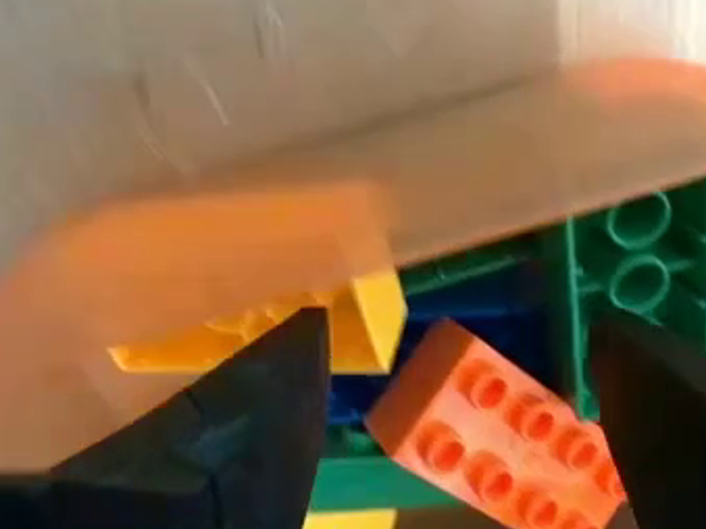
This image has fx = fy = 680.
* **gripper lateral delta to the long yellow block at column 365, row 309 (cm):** 1.7 to the left
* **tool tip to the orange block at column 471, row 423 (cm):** 4.5
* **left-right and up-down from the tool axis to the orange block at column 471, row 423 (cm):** 0.5 to the right; 3.5 down
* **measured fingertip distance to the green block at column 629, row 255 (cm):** 4.8
